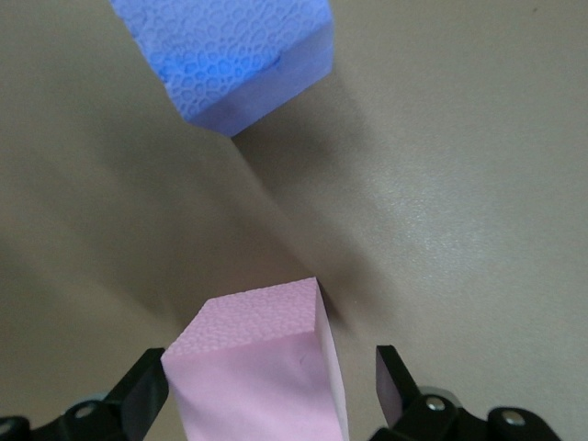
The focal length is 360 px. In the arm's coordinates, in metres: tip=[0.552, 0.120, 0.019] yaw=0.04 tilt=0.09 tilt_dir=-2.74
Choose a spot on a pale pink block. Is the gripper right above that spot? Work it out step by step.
Pale pink block: at (252, 367)
Spot straight below the gripper: (272, 351)
Gap right in the image ≈ -0.001 m
Gap up in the image ≈ 0.014 m (measured parallel to the ground, though from here the point appears below the landing spot)
Image right, in the arm's axes = (cos(yaw), sin(yaw)) = (cos(0.04), sin(0.04)) = (0.999, 0.040)
Image up, in the arm's axes = (-sin(yaw), cos(yaw)) = (-0.040, 0.999)
Move = gap right × image right + gap up × image up = -0.001 × (0.999, 0.040) + 0.014 × (-0.040, 0.999) = (-0.002, 0.014) m
Goal = tip + move = (0.552, 0.120) + (-0.002, 0.014) = (0.550, 0.134) m
Length of the move = √((-0.002)² + 0.014²) = 0.014 m
Lined up (within 0.02 m)? 0.014 < 0.02, so yes
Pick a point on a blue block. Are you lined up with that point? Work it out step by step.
Blue block: at (230, 60)
Spot straight below the gripper: (272, 351)
Gap right in the image ≈ -0.005 m
Gap up in the image ≈ 0.117 m
Image right, in the arm's axes = (cos(yaw), sin(yaw)) = (cos(0.04), sin(0.04)) = (0.999, 0.040)
Image up, in the arm's axes = (-sin(yaw), cos(yaw)) = (-0.040, 0.999)
Move = gap right × image right + gap up × image up = -0.005 × (0.999, 0.040) + 0.117 × (-0.040, 0.999) = (-0.010, 0.117) m
Goal = tip + move = (0.552, 0.120) + (-0.010, 0.117) = (0.542, 0.237) m
Length of the move = √((-0.010)² + 0.117²) = 0.117 m
Lined up (within 0.02 m)? 0.117 ≥ 0.02, so no
